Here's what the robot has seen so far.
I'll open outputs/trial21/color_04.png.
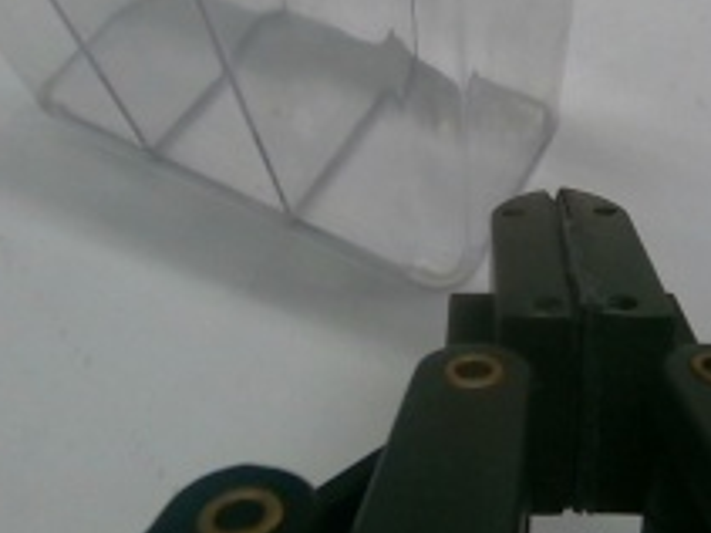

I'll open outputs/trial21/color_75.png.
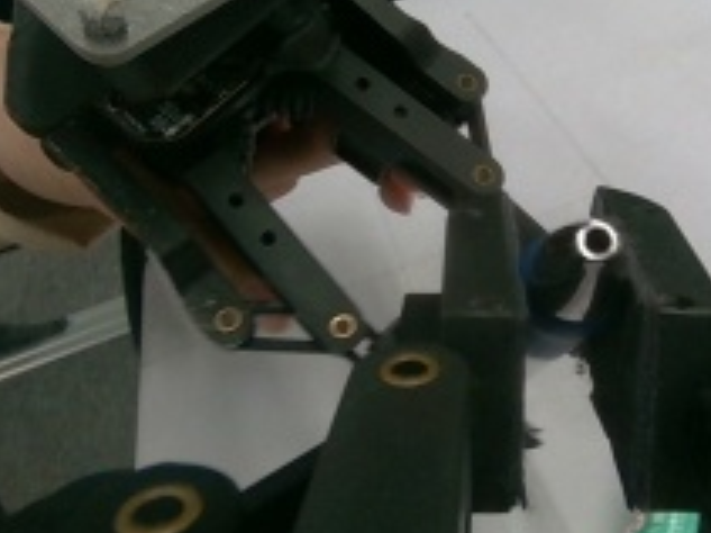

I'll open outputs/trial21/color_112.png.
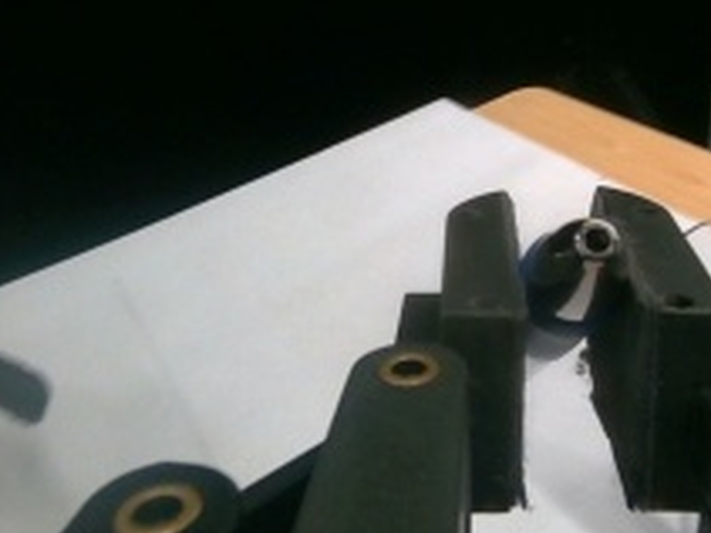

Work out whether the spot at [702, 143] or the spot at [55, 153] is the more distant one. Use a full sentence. Looking at the spot at [702, 143] and the spot at [55, 153], the one further back is the spot at [702, 143].
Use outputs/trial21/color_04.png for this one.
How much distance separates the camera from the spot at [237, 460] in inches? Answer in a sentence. The camera's distance to the spot at [237, 460] comes out to 5.9 in.
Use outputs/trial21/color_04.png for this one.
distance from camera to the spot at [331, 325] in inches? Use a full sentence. The distance from the camera to the spot at [331, 325] is 6.3 in.
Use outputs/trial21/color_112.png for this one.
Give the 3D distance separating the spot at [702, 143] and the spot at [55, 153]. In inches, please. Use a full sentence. Measured point to point, the spot at [702, 143] and the spot at [55, 153] are 44.2 in apart.
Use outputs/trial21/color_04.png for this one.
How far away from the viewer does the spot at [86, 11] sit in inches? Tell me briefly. The spot at [86, 11] sits 5.7 in from the camera.
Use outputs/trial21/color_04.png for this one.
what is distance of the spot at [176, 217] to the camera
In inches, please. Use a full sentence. The camera sees the spot at [176, 217] at a depth of 7.1 in.
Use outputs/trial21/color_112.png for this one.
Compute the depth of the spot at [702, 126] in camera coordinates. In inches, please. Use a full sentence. The camera is separated from the spot at [702, 126] by 52.5 in.
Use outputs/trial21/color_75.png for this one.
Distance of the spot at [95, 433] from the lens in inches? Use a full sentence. The distance from the camera to the spot at [95, 433] is 53.1 in.
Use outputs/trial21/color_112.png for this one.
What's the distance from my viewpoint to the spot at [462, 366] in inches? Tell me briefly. The scene depth at the spot at [462, 366] is 2.8 in.
